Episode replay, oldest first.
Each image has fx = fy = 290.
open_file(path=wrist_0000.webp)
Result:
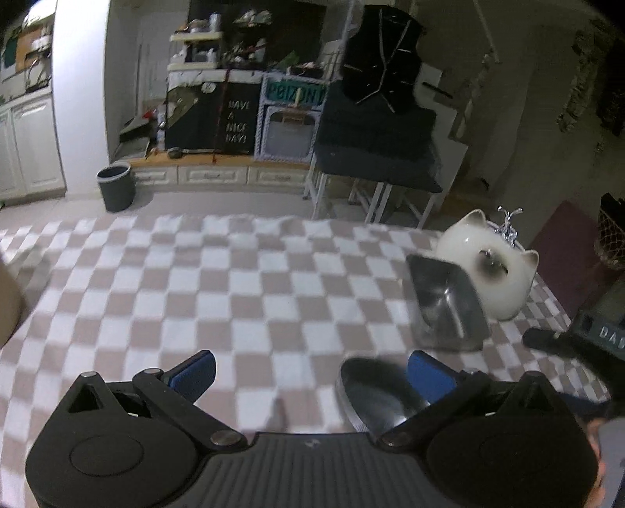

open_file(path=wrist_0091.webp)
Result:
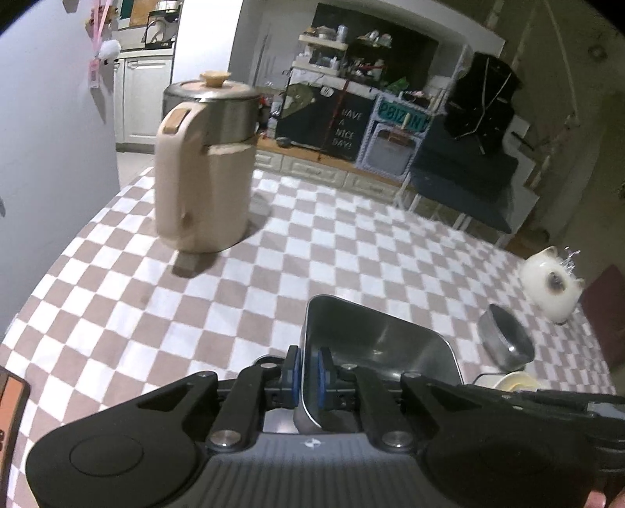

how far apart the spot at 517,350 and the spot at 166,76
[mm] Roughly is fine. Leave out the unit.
2389

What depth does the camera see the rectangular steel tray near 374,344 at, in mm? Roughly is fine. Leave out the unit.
223

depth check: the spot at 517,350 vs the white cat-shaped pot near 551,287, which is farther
white cat-shaped pot near 551,287

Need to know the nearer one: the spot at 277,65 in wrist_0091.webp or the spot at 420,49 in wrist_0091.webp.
spot at 420,49 in wrist_0091.webp

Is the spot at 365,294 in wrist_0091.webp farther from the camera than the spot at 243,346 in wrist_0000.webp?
Yes.

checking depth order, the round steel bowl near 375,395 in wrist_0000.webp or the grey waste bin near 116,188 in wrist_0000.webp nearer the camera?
round steel bowl

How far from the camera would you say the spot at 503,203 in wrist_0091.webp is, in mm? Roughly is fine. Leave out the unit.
1904

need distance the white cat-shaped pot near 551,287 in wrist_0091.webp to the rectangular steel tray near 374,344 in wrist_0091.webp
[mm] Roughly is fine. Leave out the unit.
544

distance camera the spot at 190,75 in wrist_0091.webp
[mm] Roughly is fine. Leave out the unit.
1489

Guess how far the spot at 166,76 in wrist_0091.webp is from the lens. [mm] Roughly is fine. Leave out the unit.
1496

